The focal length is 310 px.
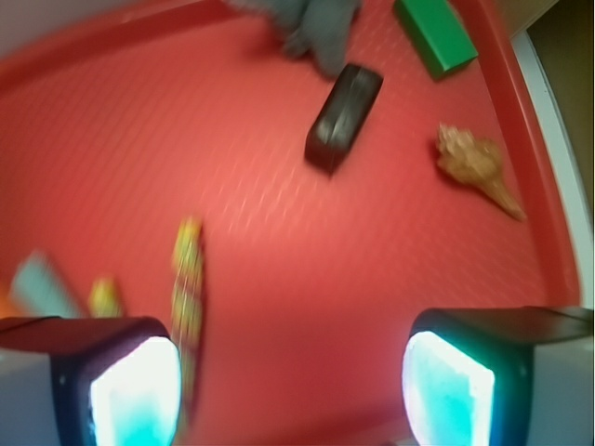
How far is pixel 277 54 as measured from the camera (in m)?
0.196

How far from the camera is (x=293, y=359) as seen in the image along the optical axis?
0.185 meters

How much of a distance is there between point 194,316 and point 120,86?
0.155 m

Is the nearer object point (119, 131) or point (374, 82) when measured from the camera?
point (374, 82)

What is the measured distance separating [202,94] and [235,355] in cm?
16.5

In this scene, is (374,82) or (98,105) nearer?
(374,82)

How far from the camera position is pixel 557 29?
181mm

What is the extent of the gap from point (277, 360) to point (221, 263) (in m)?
0.068

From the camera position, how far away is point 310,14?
0.167 m

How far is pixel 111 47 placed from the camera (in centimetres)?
19.3

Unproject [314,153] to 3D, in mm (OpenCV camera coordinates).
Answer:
(18, -41, 172)

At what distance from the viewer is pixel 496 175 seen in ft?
0.562

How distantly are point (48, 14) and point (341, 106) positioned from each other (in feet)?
0.704

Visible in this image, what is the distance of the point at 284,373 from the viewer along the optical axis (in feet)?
0.605

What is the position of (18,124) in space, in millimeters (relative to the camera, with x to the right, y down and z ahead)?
(-180, -70, 192)

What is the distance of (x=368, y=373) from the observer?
7.30 inches

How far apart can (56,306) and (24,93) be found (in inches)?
5.81

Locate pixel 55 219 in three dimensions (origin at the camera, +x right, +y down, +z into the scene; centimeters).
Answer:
(-14.6, -0.5, 18.8)

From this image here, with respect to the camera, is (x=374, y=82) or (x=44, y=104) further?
(x=44, y=104)

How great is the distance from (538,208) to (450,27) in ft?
0.423

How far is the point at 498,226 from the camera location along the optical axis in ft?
0.629
